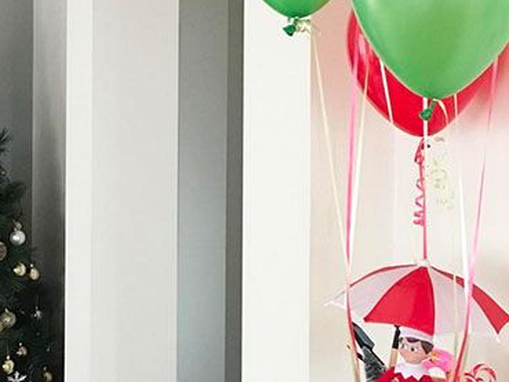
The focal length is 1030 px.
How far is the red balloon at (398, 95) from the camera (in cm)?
151.7
